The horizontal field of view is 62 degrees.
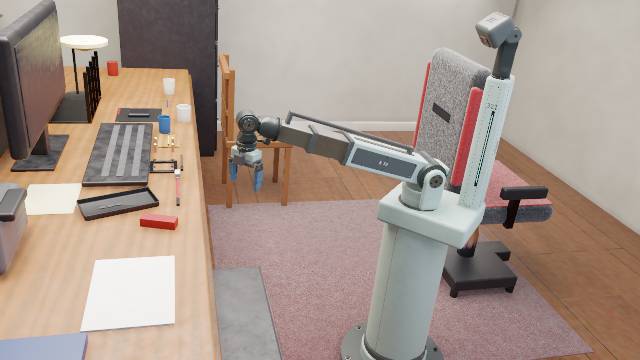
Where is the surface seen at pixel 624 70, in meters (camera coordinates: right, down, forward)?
(2.238, -0.805, 3.937)

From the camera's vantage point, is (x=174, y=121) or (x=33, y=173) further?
(x=174, y=121)

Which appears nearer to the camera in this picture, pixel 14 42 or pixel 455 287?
pixel 14 42

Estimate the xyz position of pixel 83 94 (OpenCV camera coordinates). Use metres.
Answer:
(-1.399, -0.506, 3.170)

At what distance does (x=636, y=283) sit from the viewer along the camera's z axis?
3276 mm

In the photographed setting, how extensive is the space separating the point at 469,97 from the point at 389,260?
857 millimetres

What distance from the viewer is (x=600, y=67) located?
4.159m

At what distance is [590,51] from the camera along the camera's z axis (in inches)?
167.54

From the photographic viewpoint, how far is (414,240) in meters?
2.055

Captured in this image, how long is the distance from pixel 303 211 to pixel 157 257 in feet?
6.351

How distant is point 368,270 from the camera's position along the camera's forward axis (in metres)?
3.124

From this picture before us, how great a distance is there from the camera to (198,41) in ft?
12.942

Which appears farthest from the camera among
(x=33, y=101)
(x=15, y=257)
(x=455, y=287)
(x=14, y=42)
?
(x=455, y=287)

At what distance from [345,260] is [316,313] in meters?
0.526

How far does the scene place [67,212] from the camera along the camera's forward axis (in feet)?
6.582

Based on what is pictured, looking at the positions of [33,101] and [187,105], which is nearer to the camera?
[33,101]

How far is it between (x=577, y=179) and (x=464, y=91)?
2.456 m

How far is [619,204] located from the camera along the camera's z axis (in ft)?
13.161

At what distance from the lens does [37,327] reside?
1.468m

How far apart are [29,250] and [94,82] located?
142.0 centimetres

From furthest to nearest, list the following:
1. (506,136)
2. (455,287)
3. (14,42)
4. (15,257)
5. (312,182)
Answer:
(506,136)
(312,182)
(455,287)
(14,42)
(15,257)

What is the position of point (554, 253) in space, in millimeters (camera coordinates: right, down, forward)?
(1534, 481, 3505)

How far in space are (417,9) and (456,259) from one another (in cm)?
269.2
